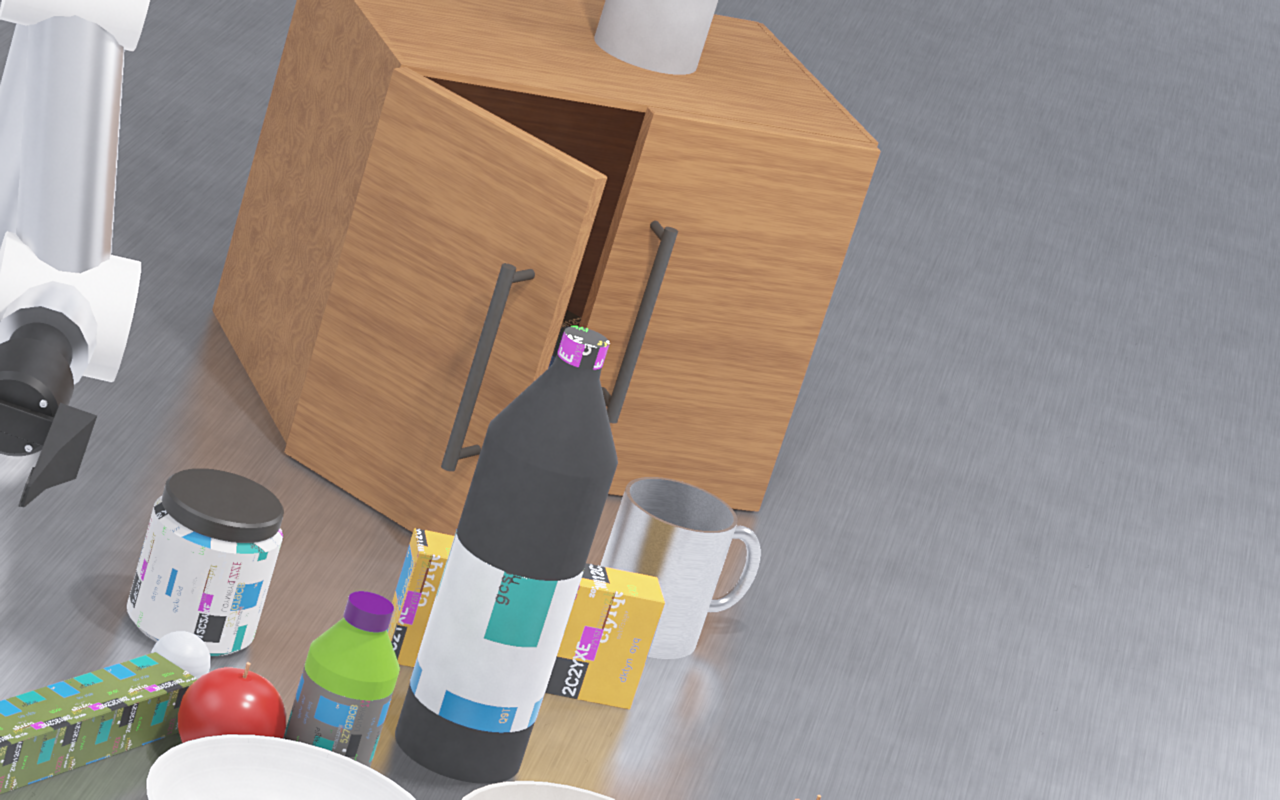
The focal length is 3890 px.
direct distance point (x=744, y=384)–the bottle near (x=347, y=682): 2 feet
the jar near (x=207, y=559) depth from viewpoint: 9 feet
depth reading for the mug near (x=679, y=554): 9 feet
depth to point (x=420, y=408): 9 feet
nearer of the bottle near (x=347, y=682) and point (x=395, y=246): The bottle near (x=347, y=682)
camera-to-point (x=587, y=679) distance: 9 feet
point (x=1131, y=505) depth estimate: 11 feet
